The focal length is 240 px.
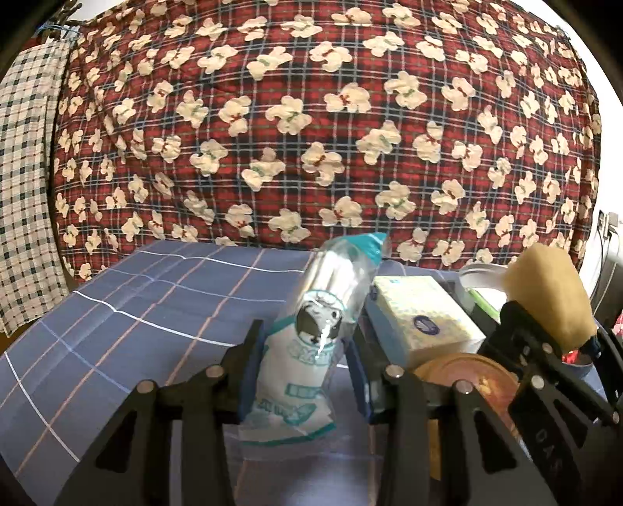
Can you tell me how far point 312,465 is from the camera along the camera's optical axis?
4.78 inches

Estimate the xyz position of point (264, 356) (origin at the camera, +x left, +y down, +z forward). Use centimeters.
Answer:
(1.7, 3.7, 9.2)

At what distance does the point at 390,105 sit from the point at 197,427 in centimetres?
44.3

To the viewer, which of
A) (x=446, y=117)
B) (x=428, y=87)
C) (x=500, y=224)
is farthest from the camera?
(x=500, y=224)

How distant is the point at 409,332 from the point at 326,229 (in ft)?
0.925

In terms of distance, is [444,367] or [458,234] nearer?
[444,367]

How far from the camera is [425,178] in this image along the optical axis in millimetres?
368

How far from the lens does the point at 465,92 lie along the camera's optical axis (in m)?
0.271

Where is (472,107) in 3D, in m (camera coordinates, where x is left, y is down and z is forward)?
(-0.314, -0.298, 0.287)

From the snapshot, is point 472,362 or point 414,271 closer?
point 472,362

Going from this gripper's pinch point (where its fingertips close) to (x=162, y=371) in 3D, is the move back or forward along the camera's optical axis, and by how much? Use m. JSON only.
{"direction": "forward", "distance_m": 0.050}

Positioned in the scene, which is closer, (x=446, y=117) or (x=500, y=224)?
(x=446, y=117)

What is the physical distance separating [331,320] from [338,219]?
35.2cm

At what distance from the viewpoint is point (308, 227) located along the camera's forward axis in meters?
0.437

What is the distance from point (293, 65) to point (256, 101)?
90 millimetres

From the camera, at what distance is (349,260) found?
3.97 inches

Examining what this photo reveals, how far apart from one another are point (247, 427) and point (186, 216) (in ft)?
1.611

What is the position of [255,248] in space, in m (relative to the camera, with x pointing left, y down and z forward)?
(0.097, -0.034, 0.458)

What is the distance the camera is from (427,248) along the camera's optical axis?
0.441 m

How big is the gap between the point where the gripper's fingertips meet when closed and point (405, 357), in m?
0.107

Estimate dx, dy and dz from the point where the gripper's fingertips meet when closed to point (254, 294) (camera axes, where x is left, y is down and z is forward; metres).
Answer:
(0.069, 0.004, 0.189)

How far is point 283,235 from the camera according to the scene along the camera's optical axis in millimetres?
453

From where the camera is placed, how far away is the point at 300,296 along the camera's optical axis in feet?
0.321

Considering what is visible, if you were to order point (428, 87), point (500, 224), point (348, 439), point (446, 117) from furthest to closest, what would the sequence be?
point (500, 224) > point (446, 117) > point (428, 87) > point (348, 439)

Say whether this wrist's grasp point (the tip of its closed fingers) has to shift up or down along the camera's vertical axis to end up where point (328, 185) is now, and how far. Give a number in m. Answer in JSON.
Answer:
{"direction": "up", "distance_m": 0.175}

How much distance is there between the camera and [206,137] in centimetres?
36.6

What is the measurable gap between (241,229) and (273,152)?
0.163m
